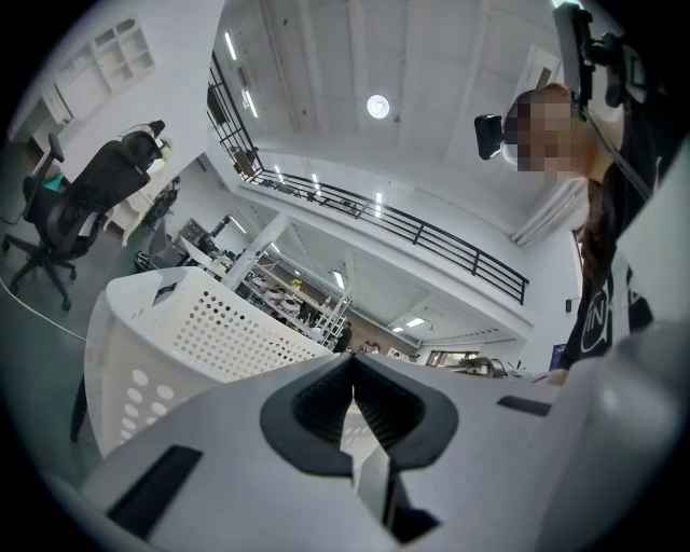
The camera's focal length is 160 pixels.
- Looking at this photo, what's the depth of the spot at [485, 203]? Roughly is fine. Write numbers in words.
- three hundred twenty-three centimetres
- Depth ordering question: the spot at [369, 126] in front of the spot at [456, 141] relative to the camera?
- nope
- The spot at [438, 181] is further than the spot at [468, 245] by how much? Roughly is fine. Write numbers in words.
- eighty-three centimetres
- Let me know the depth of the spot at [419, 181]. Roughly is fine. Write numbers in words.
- three hundred seventy-two centimetres
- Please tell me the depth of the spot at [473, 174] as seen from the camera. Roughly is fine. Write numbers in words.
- three hundred twenty-four centimetres
